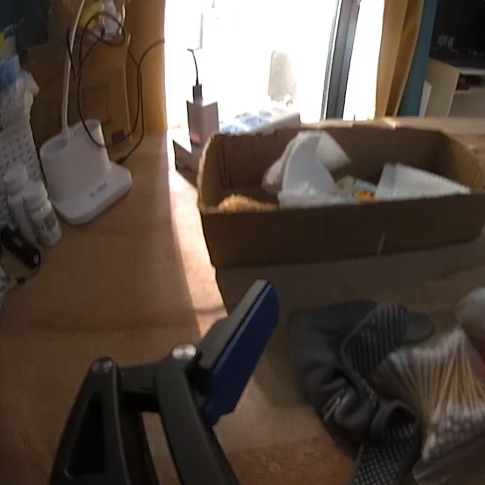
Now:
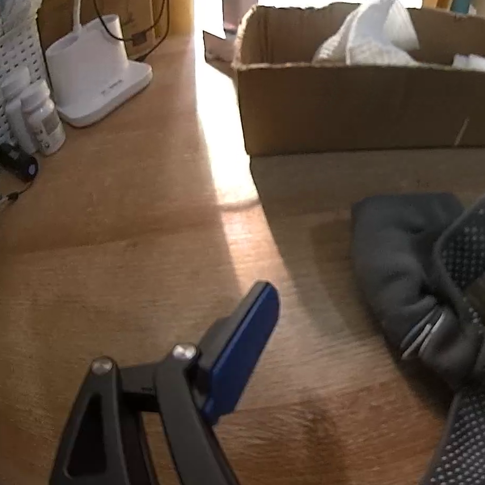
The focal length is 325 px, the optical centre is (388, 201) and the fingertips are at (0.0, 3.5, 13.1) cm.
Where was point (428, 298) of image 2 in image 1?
[339, 380]
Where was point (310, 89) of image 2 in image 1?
[254, 224]
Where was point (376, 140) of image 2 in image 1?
[311, 254]
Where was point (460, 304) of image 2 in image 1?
[360, 385]
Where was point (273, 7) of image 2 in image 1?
[228, 134]
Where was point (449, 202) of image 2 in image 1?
[365, 306]
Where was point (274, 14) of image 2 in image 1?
[230, 141]
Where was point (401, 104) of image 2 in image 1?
[326, 231]
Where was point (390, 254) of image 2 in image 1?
[312, 351]
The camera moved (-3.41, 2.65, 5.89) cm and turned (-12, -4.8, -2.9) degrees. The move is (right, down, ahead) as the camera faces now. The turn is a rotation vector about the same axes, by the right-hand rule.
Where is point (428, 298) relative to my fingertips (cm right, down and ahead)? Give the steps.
In image 1: (339, 380)
Lens distortion: too large to triangulate
Estimated depth ≈ 12.3 cm
Right of the camera ≈ 1.6 cm
Down from the camera ≈ 3.8 cm
Offset = (right, down, depth) − fingertips = (1.6, 3.8, 12.3) − (0.0, 3.5, 13.1) = (1.6, 0.3, -0.8) cm
Between the fingers? yes
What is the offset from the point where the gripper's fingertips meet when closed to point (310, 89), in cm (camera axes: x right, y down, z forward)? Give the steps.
In image 1: (254, 224)
Lens distortion: too large to triangulate
Estimated depth ≈ 16.2 cm
Right of the camera ≈ -4.1 cm
Down from the camera ≈ -6.0 cm
Offset = (right, down, depth) − fingertips = (-4.1, -6.0, 16.2) − (0.0, 3.5, 13.1) = (-4.1, -9.5, 3.1) cm
Between the fingers? no
